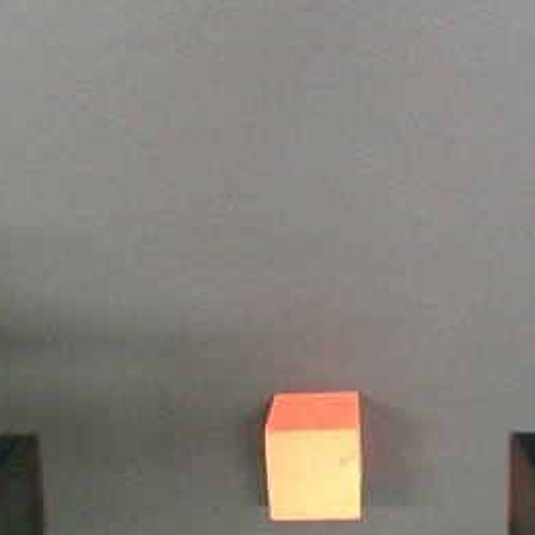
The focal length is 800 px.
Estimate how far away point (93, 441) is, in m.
0.59
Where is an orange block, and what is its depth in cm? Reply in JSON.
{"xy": [313, 429], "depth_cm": 52.6}
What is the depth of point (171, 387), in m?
0.58
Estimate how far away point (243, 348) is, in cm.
57.0
